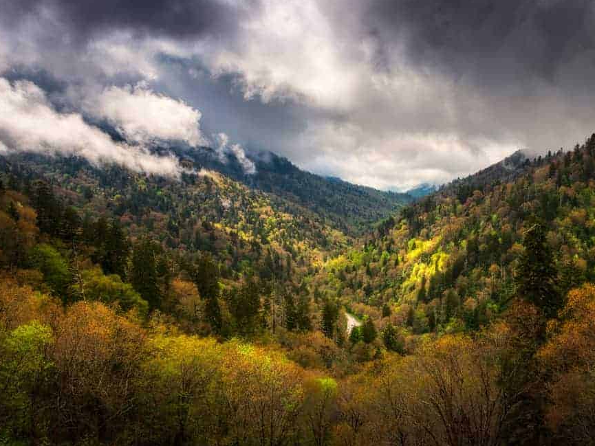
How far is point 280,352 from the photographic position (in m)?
64.6

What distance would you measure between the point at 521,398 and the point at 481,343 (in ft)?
28.3

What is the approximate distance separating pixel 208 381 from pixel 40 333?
18012mm

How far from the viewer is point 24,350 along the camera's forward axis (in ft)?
103

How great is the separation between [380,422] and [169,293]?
60715 mm

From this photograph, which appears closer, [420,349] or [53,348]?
[53,348]

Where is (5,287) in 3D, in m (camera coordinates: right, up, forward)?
(-37.02, -8.24, 41.45)

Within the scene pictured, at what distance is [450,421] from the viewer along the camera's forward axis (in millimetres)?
26314

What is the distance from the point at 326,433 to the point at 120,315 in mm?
38150

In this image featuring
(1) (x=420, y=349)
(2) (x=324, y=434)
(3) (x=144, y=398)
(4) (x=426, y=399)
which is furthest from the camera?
(1) (x=420, y=349)

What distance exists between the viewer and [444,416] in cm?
2804

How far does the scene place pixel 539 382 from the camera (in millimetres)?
31167

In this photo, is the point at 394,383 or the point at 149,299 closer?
the point at 394,383

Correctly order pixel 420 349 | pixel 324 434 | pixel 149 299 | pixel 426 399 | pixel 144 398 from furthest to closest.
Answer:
1. pixel 149 299
2. pixel 420 349
3. pixel 324 434
4. pixel 144 398
5. pixel 426 399

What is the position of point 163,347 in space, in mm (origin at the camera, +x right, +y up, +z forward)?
(-16677, -15537, 40086)

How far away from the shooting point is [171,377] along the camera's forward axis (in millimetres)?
36798

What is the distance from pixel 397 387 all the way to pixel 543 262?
23.3 metres

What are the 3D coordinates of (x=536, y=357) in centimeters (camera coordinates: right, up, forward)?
(2542, -1424, 3300)

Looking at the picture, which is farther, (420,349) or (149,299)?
(149,299)

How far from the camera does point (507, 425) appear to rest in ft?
98.0

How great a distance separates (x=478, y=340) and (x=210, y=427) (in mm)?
35659

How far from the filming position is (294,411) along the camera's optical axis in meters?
40.9

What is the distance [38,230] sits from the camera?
73.9 m
